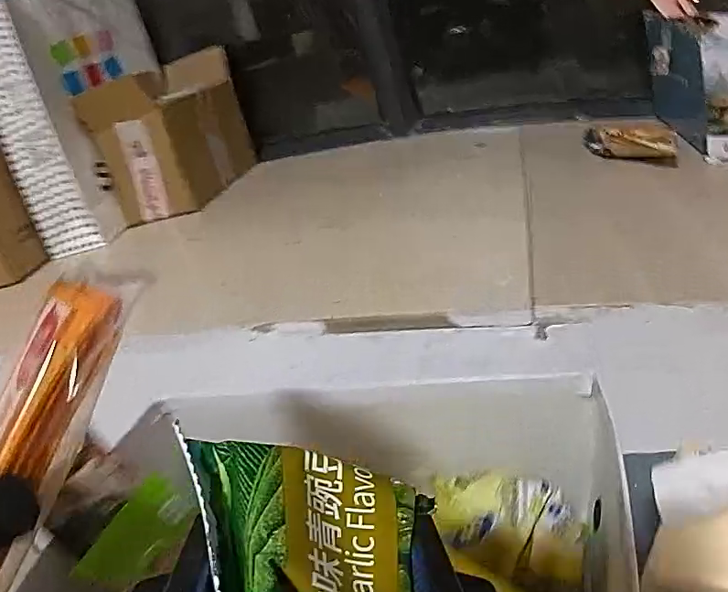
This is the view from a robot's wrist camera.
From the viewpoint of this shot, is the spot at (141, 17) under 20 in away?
Nope.
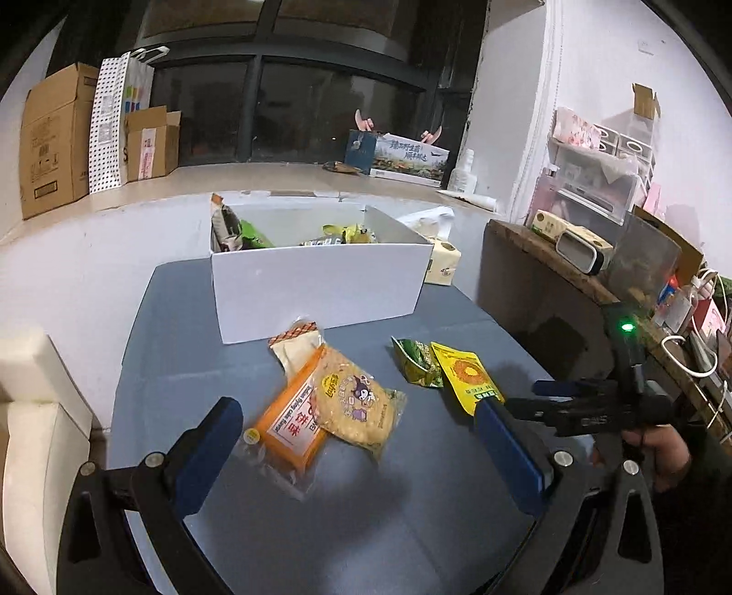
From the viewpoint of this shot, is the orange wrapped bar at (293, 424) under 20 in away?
Yep.
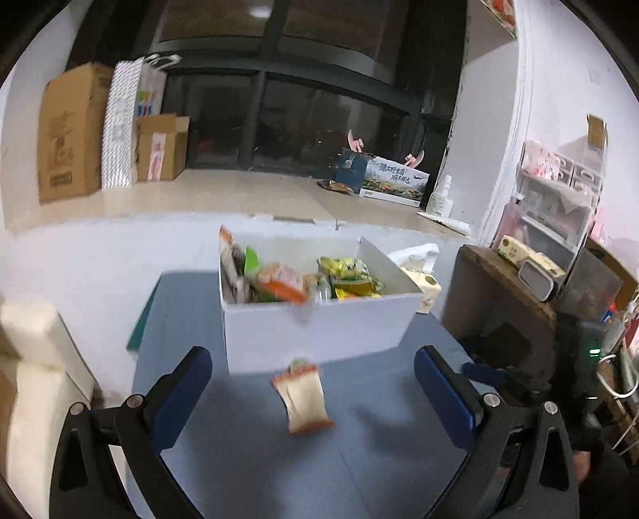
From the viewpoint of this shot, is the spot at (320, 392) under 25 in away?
Yep.
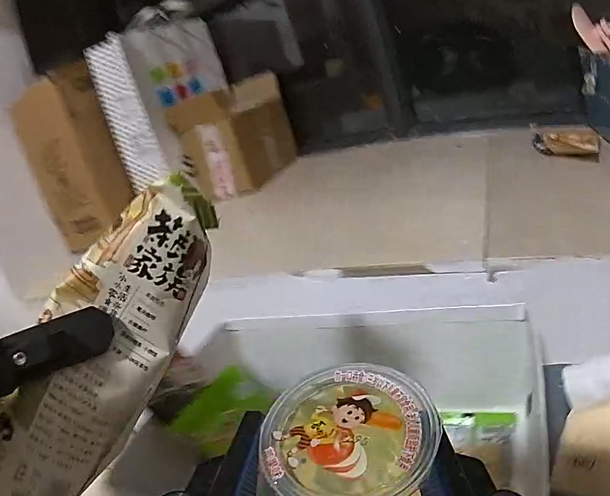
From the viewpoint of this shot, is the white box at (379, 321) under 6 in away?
Nope.
